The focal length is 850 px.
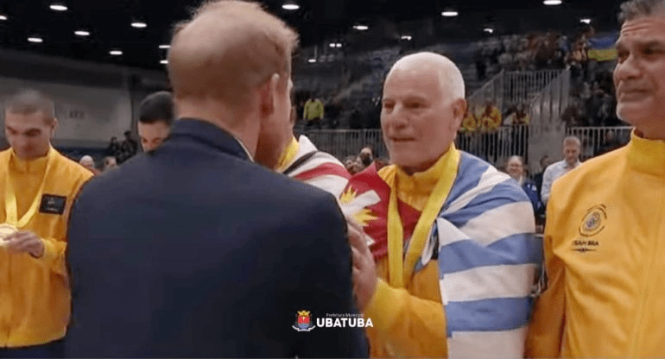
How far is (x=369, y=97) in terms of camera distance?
755 inches

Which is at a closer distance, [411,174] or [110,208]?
[110,208]

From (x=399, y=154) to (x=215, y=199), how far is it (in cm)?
93

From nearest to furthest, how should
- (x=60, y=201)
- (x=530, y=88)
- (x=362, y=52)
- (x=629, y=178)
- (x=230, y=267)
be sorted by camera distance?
(x=230, y=267)
(x=629, y=178)
(x=60, y=201)
(x=530, y=88)
(x=362, y=52)

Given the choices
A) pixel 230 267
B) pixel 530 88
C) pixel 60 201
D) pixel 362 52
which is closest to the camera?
pixel 230 267

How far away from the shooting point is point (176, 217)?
4.15 feet

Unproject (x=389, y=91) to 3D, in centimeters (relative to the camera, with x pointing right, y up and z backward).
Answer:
(14, 22, -214)

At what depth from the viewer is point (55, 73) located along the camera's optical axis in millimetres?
24188

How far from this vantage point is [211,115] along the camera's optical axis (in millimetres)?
1314

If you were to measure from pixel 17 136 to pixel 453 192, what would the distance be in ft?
8.14

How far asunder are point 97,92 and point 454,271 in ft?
81.3

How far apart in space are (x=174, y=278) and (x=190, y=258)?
0.04m

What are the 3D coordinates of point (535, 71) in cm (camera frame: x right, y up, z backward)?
(373, 200, -1571)

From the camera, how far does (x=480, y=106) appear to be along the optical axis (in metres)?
15.2

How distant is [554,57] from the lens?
16469 millimetres

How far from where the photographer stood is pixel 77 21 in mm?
18672

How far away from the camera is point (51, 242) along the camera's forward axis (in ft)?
11.8

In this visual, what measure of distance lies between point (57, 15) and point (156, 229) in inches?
701

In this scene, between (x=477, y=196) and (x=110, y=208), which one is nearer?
(x=110, y=208)

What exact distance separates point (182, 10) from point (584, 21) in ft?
28.1

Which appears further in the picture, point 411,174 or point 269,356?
point 411,174

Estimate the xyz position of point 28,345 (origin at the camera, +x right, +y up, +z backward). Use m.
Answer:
(-1.32, -0.72, -3.71)

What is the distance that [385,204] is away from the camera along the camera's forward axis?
211 centimetres
